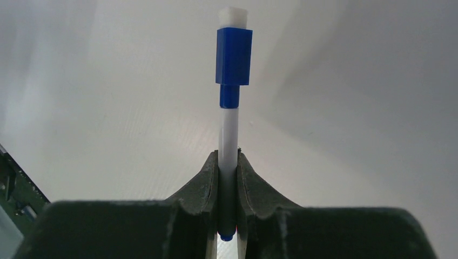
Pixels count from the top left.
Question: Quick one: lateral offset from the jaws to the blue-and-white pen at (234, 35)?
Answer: right: 0.3 centimeters

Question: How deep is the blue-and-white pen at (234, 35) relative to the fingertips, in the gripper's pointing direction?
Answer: 1.0 centimeters

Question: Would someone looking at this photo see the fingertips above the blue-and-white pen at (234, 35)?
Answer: no

